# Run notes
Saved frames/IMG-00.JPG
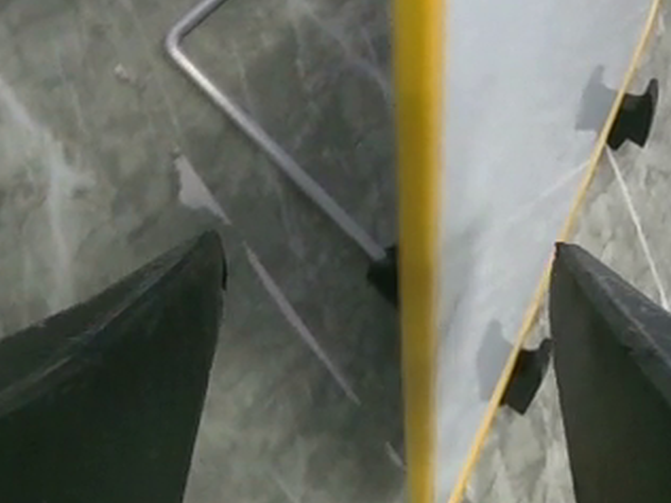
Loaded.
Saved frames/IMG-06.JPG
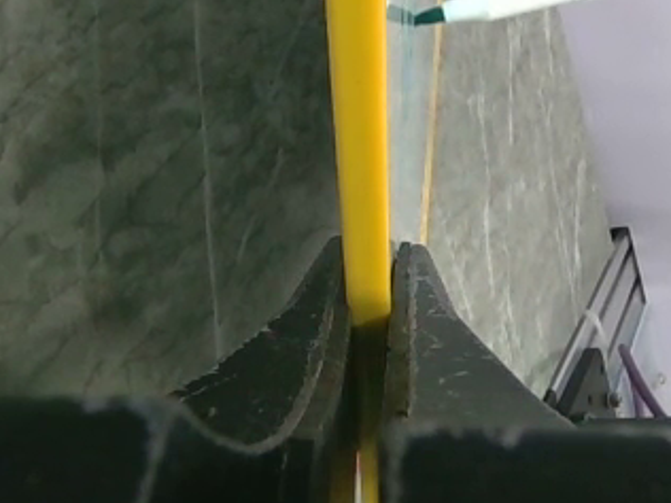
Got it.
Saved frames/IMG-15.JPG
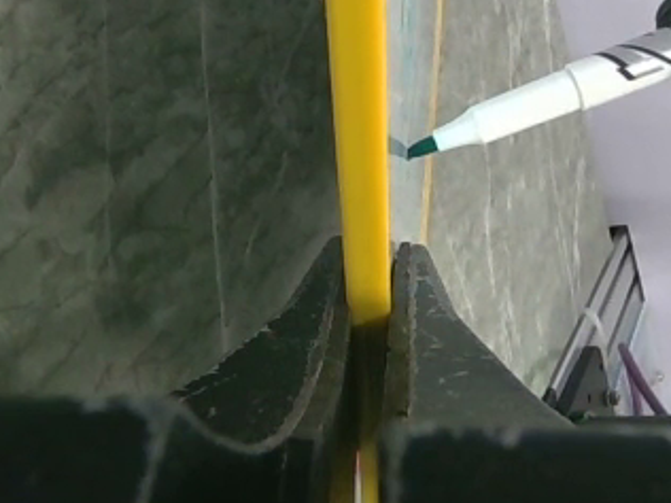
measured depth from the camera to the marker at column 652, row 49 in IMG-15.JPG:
15.2 cm
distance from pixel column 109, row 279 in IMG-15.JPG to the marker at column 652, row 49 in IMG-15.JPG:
13.9 cm
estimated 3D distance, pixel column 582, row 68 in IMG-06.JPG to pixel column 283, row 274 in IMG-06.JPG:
47.8 cm
